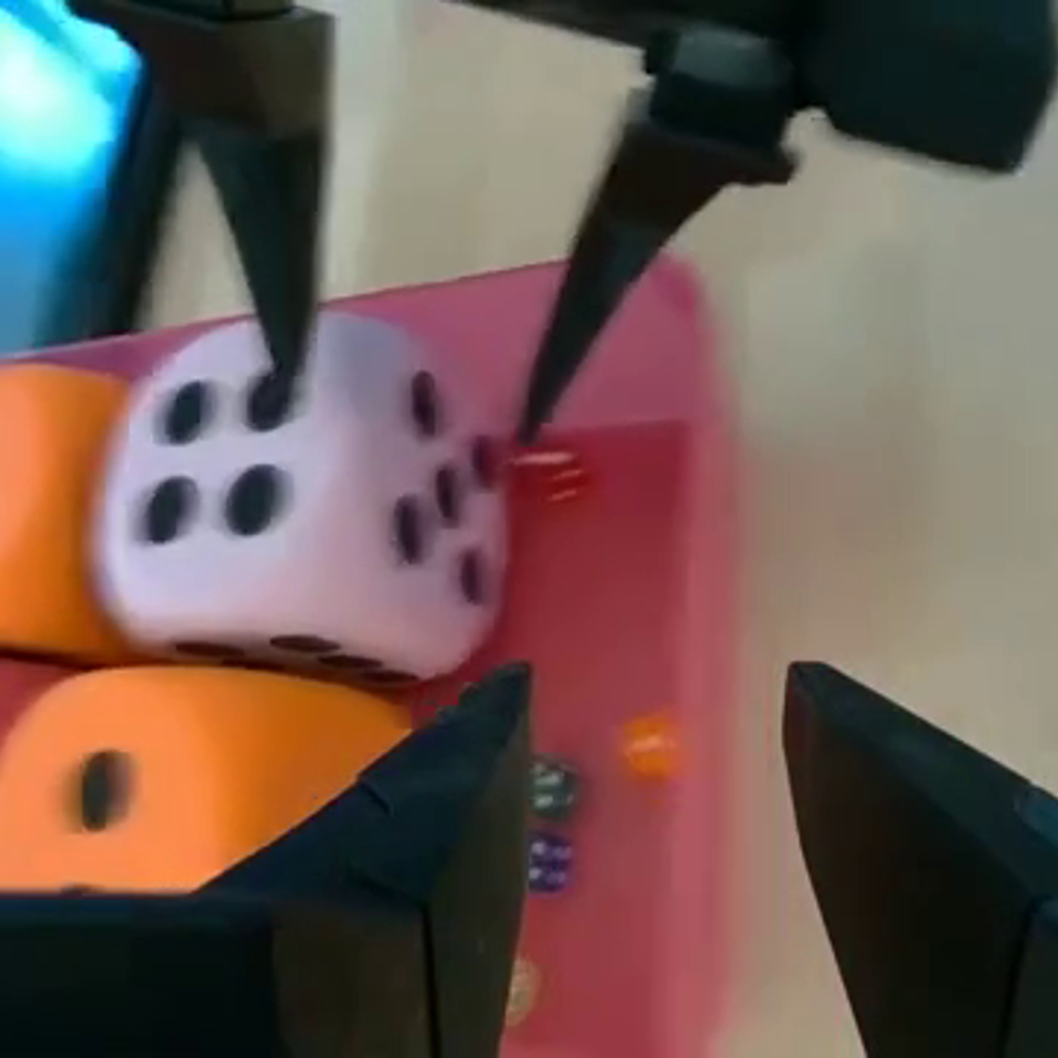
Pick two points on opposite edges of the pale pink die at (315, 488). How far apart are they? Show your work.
Actual size ≈ 10.0 cm
Edges: (106, 466), (506, 509)
Size in pixels = √((506 - 106)² + (509 - 466)²) = 402 px
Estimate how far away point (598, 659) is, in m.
0.255
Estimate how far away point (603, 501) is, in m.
0.271
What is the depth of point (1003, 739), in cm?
21.3
